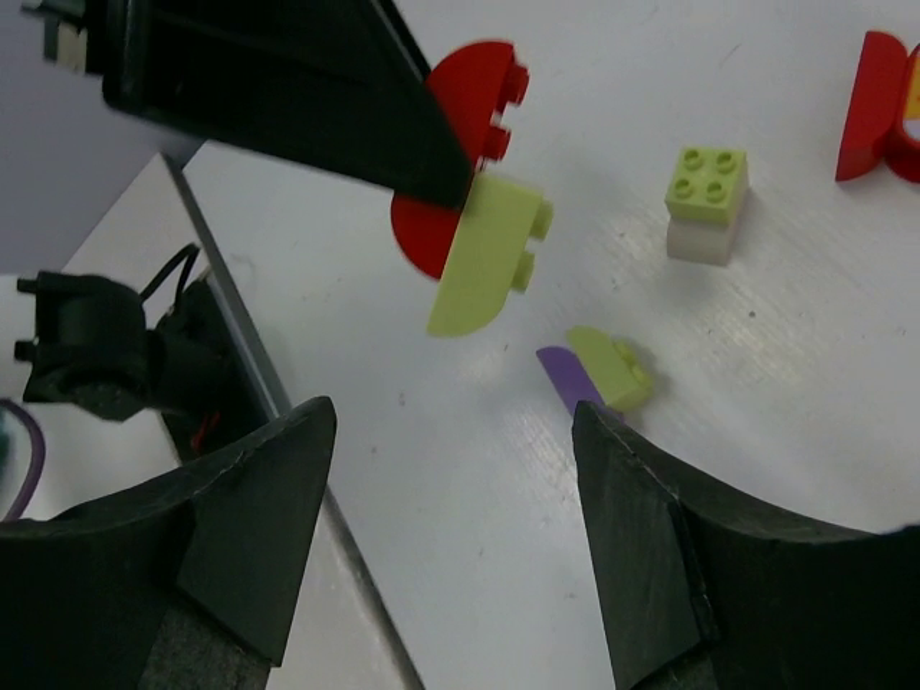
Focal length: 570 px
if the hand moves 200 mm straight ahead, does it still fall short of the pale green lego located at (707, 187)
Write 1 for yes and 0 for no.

0

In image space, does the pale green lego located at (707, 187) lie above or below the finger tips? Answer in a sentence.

The pale green lego located at (707, 187) appears above the finger tips in the picture.

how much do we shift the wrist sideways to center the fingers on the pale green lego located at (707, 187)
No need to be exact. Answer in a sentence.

The left-right offset of the pale green lego located at (707, 187) with respect to the end effector is 121 mm to the right.

